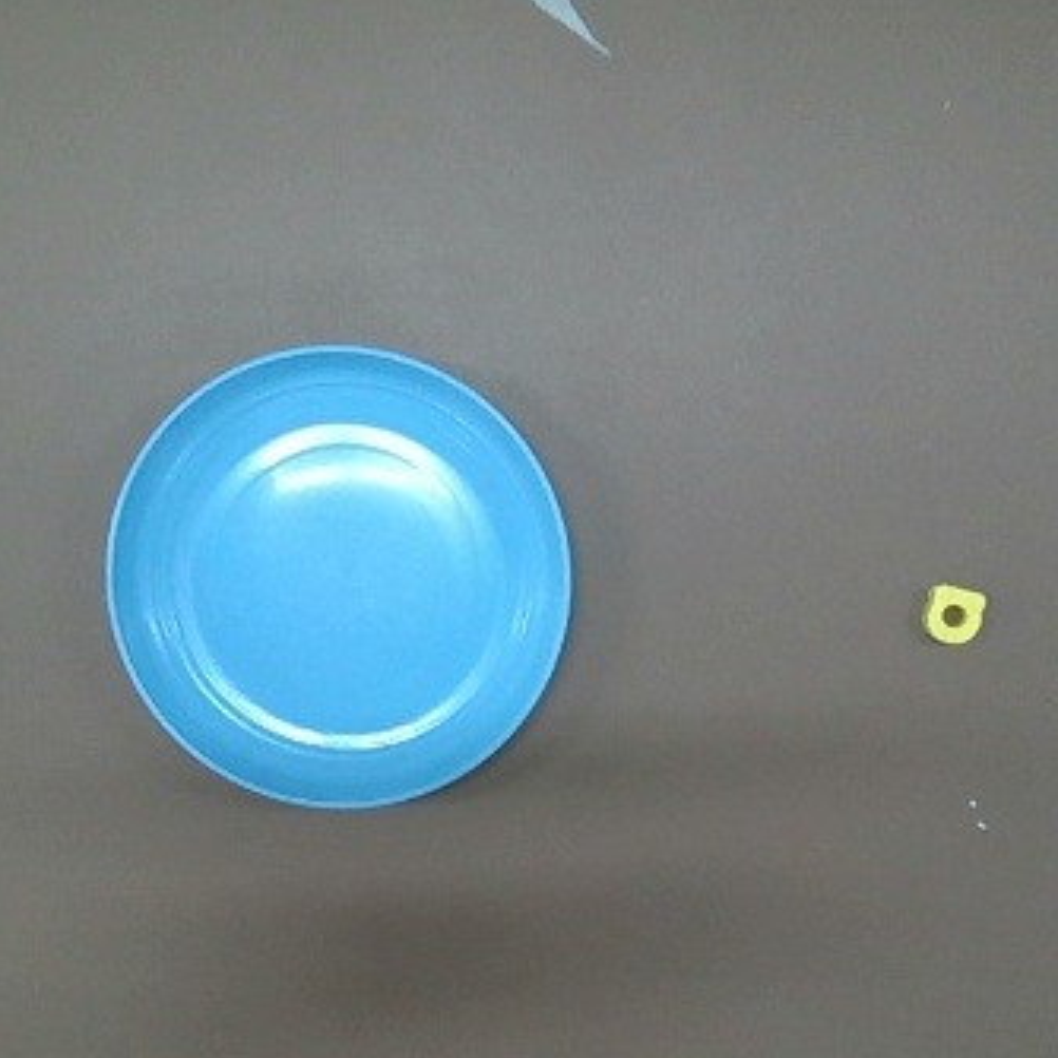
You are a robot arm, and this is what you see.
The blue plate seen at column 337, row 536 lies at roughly 54 cm from the camera.
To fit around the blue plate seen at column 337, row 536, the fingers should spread 20 cm.
